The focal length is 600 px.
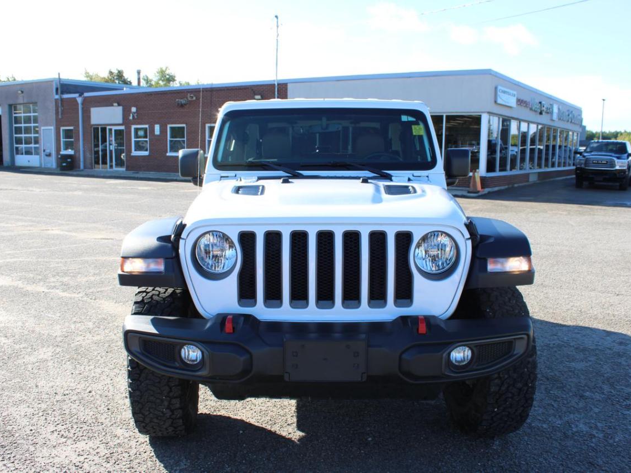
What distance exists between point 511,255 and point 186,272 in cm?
163

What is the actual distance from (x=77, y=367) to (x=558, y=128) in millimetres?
33935

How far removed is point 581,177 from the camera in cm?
2439

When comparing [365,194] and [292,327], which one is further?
[365,194]

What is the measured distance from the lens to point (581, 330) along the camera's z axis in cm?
533

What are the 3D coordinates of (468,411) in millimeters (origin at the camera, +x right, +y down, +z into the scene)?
(828, 952, 3258)

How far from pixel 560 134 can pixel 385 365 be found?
35.5 metres

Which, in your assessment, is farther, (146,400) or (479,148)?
(479,148)

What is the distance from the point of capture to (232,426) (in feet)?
11.5

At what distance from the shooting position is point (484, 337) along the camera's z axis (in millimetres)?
2746

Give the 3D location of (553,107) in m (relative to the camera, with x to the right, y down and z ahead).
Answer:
(12.42, -6.75, 31.35)

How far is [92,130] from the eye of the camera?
34009mm

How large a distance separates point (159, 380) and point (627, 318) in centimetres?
463

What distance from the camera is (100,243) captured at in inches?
374

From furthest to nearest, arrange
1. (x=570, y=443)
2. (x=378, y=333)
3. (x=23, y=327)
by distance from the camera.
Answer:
(x=23, y=327) > (x=570, y=443) > (x=378, y=333)

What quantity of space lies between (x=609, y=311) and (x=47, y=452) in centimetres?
516

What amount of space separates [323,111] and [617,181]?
22520 millimetres

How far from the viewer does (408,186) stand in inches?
144

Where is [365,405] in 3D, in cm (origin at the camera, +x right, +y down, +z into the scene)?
(32, 108, 385)

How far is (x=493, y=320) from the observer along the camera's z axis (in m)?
2.87

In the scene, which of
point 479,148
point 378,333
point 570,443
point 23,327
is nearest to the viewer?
point 378,333

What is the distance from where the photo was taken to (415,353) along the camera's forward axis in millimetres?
2681

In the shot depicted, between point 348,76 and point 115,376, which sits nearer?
point 115,376
